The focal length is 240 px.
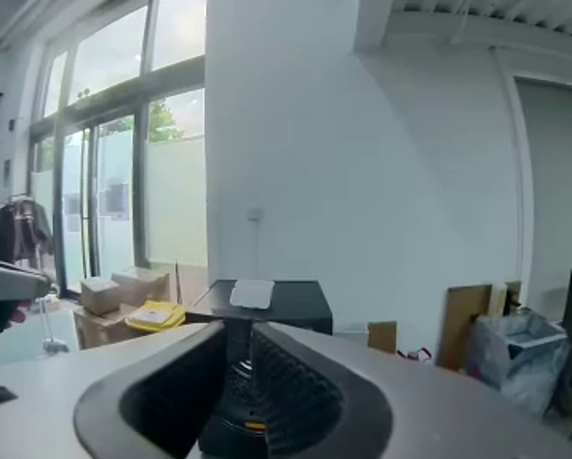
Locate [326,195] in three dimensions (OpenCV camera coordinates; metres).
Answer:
(0.287, -0.230, 1.698)

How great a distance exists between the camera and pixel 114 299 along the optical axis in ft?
5.280

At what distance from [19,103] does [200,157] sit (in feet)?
12.063

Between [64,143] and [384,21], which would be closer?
[384,21]

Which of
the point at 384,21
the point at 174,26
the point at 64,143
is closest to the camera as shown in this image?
the point at 384,21

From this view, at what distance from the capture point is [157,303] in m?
1.737

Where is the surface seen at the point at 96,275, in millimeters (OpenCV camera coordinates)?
(-2233, 625, 2363)

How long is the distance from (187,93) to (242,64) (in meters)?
0.801

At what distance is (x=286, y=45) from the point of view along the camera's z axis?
5.335ft

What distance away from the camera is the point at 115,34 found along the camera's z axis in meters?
2.179

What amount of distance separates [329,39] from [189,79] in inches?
56.56

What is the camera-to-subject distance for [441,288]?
1.654m

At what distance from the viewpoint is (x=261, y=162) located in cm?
173.3

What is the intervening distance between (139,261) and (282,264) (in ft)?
5.184

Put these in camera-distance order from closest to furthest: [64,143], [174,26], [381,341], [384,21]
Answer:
[384,21] → [381,341] → [174,26] → [64,143]

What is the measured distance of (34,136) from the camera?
244.9 centimetres

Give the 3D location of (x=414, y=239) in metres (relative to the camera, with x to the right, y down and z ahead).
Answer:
(0.892, 0.077, 1.652)

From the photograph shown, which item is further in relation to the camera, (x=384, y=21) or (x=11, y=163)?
(x=11, y=163)

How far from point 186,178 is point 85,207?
4.940 ft

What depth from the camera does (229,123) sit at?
1739 millimetres

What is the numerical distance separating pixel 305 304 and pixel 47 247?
137.23 inches

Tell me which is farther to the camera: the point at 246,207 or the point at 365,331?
the point at 246,207

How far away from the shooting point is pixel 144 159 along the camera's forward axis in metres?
2.226
